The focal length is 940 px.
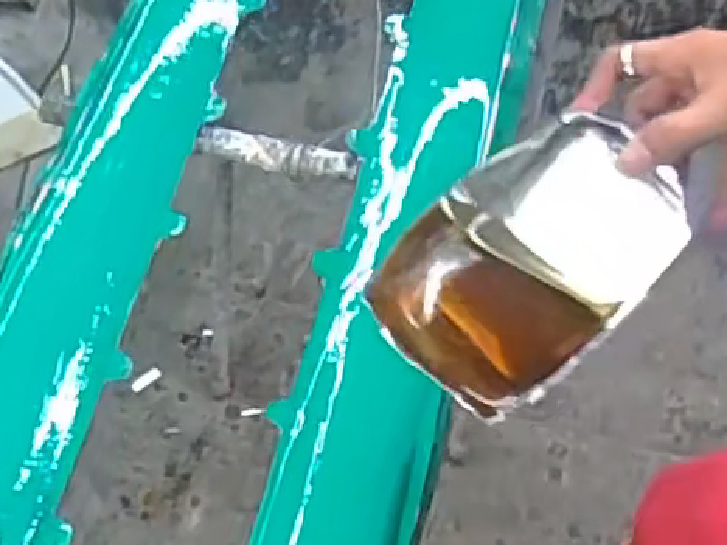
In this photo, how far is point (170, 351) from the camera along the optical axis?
5.126 ft

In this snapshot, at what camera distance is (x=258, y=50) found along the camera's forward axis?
1781 mm

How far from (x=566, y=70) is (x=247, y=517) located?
100.0cm

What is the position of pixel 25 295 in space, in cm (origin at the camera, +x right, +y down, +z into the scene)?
(-27.2, 1.9, 74.5)

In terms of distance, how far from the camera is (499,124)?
32.70 inches

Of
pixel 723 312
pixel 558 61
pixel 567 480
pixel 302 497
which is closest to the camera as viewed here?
pixel 302 497

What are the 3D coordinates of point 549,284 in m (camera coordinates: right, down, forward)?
(0.115, 0.008, 0.591)

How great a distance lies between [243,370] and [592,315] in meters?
1.01

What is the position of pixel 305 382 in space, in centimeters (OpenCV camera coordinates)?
(-4.6, 8.6, 73.3)

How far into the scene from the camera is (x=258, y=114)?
1739 mm

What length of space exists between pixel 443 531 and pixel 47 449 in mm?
802

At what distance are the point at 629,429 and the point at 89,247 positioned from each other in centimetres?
97.6

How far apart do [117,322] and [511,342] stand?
13.43 inches

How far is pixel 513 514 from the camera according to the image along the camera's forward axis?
1413 mm

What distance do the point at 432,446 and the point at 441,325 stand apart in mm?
161

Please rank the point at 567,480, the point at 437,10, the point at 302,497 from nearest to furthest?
1. the point at 302,497
2. the point at 437,10
3. the point at 567,480

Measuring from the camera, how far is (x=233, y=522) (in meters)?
1.44

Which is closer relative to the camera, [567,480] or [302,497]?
[302,497]

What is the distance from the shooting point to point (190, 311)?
1.57 meters

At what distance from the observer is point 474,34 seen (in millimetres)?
1069

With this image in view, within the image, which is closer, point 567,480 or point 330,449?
point 330,449

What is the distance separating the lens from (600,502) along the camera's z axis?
1421mm

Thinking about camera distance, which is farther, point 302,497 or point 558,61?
point 558,61
